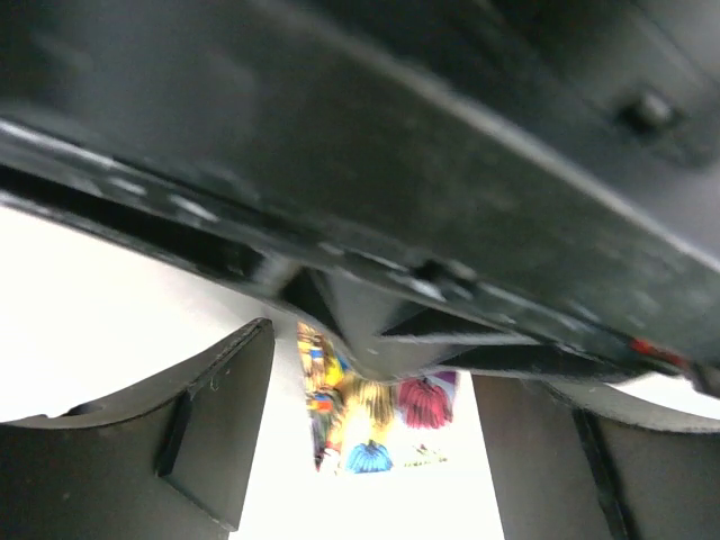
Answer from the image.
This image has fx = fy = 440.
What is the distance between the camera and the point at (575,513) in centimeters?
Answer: 7.1 centimeters.
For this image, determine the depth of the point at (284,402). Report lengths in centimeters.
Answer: 16.3 centimeters.
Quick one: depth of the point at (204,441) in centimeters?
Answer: 9.1 centimeters.
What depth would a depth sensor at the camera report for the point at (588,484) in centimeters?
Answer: 6.6 centimeters.
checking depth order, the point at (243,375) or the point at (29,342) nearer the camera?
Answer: The point at (243,375).
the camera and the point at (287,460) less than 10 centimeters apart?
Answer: Nope.
